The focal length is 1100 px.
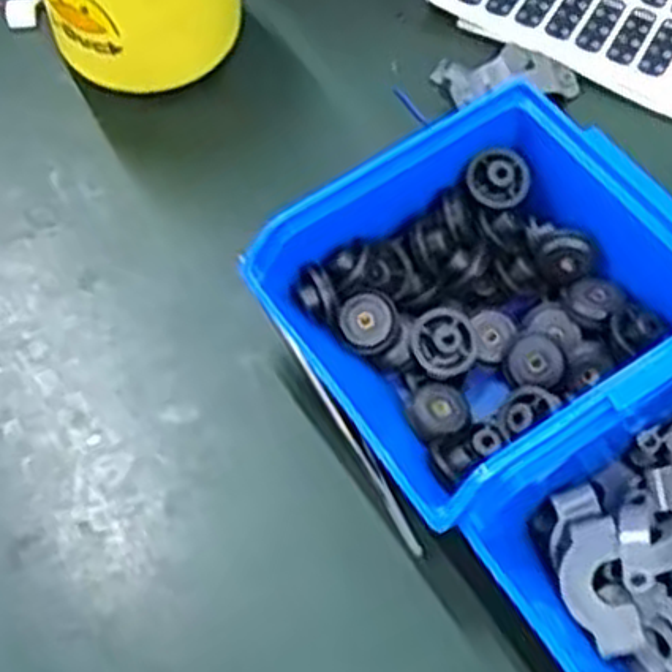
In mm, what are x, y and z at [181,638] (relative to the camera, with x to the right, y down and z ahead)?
(-53, 101, 388)

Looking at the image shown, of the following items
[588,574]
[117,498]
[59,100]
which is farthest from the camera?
[59,100]

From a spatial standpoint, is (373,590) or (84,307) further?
(84,307)

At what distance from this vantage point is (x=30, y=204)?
46.4cm

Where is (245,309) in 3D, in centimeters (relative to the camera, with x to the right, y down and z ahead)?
(-3.7, -1.1, 44.4)

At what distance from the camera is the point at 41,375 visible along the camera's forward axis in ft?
1.405

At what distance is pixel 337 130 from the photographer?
49.2 centimetres

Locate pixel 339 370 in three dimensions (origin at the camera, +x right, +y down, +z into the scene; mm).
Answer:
(1, 12, 408)

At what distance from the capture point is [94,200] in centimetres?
46.8

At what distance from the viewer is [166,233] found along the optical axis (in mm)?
470

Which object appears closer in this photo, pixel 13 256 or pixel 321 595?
pixel 321 595

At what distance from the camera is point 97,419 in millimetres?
420

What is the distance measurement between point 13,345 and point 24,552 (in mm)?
83

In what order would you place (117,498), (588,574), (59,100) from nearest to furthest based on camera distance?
(588,574) → (117,498) → (59,100)

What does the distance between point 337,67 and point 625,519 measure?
0.245 meters

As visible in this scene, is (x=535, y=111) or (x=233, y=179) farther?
(x=233, y=179)

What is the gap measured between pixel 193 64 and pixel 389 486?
0.209 metres

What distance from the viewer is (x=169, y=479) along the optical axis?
41.2cm

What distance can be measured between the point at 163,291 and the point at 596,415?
18.3 centimetres

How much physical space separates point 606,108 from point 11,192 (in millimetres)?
270

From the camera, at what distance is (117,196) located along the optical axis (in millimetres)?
472

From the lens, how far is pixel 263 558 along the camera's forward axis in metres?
0.399

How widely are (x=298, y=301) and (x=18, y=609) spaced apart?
144mm
